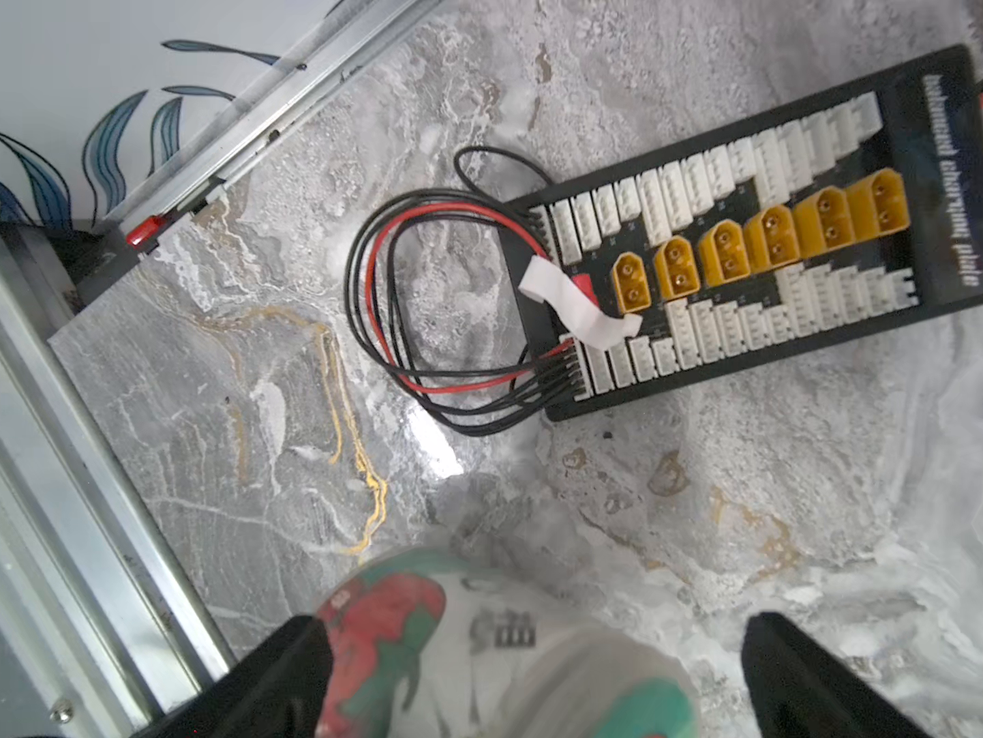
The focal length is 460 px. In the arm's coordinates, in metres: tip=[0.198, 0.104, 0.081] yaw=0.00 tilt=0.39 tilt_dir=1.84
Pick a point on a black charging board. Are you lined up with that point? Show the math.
Black charging board: at (930, 140)
Spot straight below the gripper: (558, 512)
Gap right in the image: about 0.105 m
Gap up in the image: about 0.109 m
Image right, in the arm's axes = (cos(yaw), sin(yaw)) = (cos(0.00), sin(0.00)) = (1.000, 0.000)
Image up, in the arm's axes = (-sin(yaw), cos(yaw)) = (0.000, 1.000)
Move = gap right * image right + gap up * image up = 0.105 * (1.000, 0.000) + 0.109 * (0.000, 1.000) = (0.105, 0.109) m
Target = tip + move = (0.198, 0.104) + (0.105, 0.109) = (0.303, 0.213) m
Distance to move = sqrt(0.105^2 + 0.109^2) = 0.151 m
Lined up (within 0.02 m)? 0.151 >= 0.02, so no
